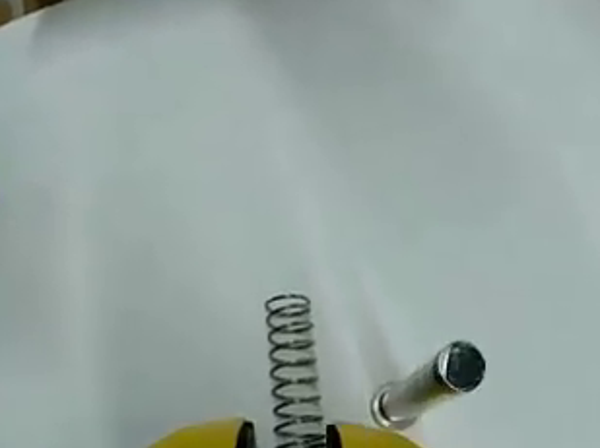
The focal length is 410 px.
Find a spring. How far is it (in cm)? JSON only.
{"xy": [288, 311], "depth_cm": 14.8}
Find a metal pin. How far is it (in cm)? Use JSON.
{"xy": [451, 373], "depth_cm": 7.9}
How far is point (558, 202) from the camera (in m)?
0.177
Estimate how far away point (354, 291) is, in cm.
15.2
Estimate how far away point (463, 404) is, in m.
0.129
